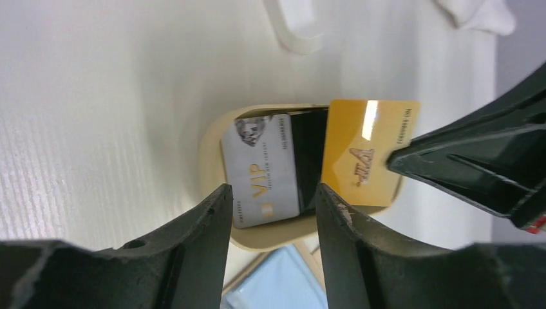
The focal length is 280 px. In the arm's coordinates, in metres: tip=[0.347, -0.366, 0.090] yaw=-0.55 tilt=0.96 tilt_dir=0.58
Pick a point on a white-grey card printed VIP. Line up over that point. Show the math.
White-grey card printed VIP: at (256, 140)
Spot straight below the gripper: (224, 176)
Offset right in the picture ≈ 0.023 m
Offset up in the picture ≈ 0.028 m
Picture right, in the arm's axes = (cos(yaw), sin(yaw)) = (cos(-0.55), sin(-0.55)) = (0.853, -0.523)
Picture up, in the arm's axes = (-sin(yaw), cos(yaw)) = (0.523, 0.853)
Move = offset right × picture right + offset up × picture up = 0.023 × (0.853, -0.523) + 0.028 × (0.523, 0.853) = (0.034, 0.012) m
Target = tip + move = (0.347, -0.366) + (0.034, 0.012) = (0.381, -0.354) m
Distance to move = √(0.034² + 0.012²) = 0.036 m
Lined up already (within 0.02 m)? 0.036 ≥ 0.02, so no
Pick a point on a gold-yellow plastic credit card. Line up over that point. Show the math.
Gold-yellow plastic credit card: at (370, 123)
Spot straight below the gripper: (224, 176)
Offset right in the picture ≈ 0.066 m
Offset up in the picture ≈ 0.037 m
Picture right, in the arm's axes = (cos(yaw), sin(yaw)) = (cos(-0.55), sin(-0.55)) = (0.853, -0.523)
Picture up, in the arm's axes = (-sin(yaw), cos(yaw)) = (0.523, 0.853)
Move = offset right × picture right + offset up × picture up = 0.066 × (0.853, -0.523) + 0.037 × (0.523, 0.853) = (0.076, -0.003) m
Target = tip + move = (0.347, -0.366) + (0.076, -0.003) = (0.423, -0.369) m
Distance to move = √(0.076² + (-0.003)²) = 0.076 m
Lined up already (within 0.02 m)? 0.076 ≥ 0.02, so no
